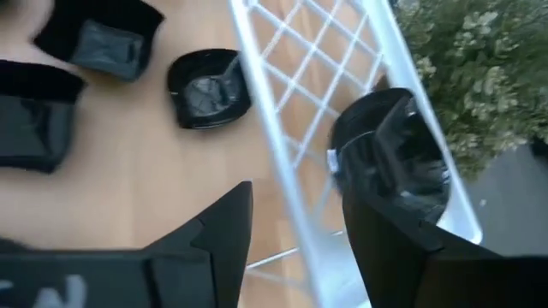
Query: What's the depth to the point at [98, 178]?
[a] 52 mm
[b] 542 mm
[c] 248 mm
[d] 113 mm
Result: c
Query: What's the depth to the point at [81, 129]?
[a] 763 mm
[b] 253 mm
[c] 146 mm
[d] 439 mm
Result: b
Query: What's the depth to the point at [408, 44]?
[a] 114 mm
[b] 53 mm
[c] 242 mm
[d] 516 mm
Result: c
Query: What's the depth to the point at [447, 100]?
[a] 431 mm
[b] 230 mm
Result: b
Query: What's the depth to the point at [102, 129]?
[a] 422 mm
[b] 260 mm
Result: b
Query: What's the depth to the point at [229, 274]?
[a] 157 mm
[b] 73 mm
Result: b
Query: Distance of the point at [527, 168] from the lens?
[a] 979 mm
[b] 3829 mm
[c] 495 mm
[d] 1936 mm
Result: d
